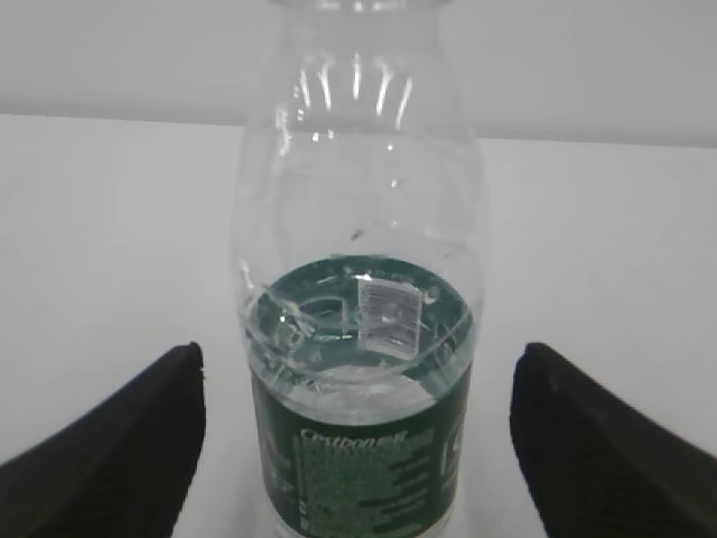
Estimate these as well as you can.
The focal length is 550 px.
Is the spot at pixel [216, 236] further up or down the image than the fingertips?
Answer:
Up.
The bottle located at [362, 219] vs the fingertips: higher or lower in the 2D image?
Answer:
Higher.
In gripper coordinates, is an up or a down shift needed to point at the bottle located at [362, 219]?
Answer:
Down.
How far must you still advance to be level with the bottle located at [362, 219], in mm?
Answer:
204 millimetres.
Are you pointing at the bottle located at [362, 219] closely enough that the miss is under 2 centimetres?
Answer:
no
